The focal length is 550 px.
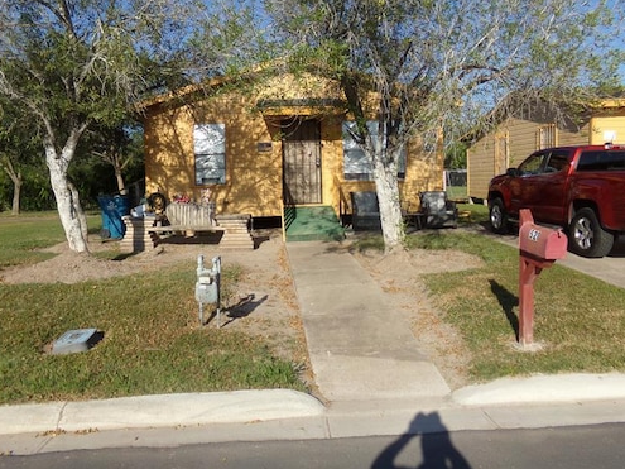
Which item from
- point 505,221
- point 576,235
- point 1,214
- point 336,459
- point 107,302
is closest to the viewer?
point 336,459

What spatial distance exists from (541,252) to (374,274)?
11.7 feet

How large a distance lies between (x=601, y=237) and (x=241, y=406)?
22.3 feet

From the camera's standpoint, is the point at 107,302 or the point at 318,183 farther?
the point at 318,183

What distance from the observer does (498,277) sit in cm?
759

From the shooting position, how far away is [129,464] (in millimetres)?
3653

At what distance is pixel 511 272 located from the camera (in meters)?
7.87

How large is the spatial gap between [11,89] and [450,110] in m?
6.11

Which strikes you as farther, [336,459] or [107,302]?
[107,302]

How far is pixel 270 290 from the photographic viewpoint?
7917 millimetres

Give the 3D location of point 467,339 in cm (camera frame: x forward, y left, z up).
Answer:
(573, -160, -107)

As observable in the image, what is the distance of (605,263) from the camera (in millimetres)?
8597

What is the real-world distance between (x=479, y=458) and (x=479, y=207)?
55.7 ft

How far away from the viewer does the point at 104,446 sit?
3917mm

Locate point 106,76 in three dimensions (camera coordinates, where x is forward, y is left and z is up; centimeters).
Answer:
(791, 297, 228)

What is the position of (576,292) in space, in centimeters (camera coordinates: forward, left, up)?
(675, -320, -70)

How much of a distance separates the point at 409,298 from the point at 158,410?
12.3ft

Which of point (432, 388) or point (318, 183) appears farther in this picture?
point (318, 183)

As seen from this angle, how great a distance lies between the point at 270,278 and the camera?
28.2 feet

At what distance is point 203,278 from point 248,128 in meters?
8.53

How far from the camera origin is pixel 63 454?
12.5 ft

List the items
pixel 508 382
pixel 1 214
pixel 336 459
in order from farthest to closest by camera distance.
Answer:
1. pixel 1 214
2. pixel 508 382
3. pixel 336 459

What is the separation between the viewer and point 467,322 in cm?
610
